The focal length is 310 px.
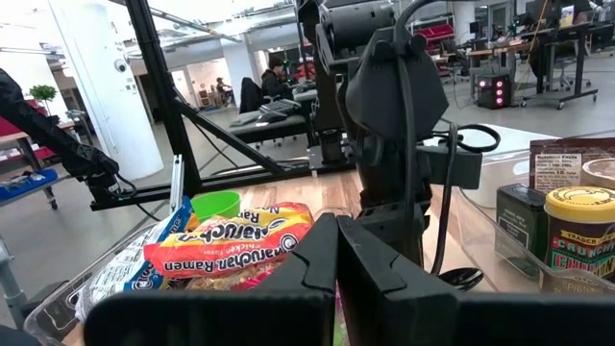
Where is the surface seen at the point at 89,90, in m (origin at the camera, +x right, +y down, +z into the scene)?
(-2.423, -0.943, 3.441)

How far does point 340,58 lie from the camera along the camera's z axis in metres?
0.278

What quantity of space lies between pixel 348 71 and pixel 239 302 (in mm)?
262

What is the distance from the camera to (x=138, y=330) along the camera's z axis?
0.035m

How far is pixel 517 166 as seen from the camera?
1.465 feet

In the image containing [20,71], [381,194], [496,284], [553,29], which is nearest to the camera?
[381,194]

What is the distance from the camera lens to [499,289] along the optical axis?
32.2 cm

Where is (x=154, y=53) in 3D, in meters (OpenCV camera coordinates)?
(-0.352, -0.280, 0.711)

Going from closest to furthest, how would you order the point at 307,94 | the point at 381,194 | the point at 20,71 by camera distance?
1. the point at 381,194
2. the point at 307,94
3. the point at 20,71

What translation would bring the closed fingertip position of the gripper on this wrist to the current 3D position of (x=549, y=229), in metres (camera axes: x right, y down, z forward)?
(0.196, 0.027, 0.156)

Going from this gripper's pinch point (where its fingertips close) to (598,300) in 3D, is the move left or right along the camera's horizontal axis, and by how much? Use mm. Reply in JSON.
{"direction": "right", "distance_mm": 22}

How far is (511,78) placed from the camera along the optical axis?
4.426m

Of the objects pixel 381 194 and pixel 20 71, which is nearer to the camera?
pixel 381 194

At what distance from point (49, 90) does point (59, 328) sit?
13.773 feet

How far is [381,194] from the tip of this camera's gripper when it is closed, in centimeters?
18.8

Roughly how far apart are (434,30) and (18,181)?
19.007 ft

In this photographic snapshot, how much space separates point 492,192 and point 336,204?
25.7cm

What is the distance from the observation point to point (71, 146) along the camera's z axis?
2.450 feet

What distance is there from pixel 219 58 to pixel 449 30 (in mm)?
3668

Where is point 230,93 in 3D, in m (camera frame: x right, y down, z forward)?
(-1.259, -1.326, 5.050)

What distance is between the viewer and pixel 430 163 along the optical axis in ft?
0.931

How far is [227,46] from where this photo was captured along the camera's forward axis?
195.31 inches

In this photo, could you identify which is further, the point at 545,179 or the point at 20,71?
the point at 20,71

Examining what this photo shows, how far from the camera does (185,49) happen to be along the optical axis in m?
4.853

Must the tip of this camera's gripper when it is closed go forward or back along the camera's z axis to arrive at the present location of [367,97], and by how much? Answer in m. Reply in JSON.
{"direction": "forward", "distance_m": 0.108}

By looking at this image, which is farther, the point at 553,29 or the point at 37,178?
the point at 553,29

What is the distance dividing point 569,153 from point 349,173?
1.450 ft
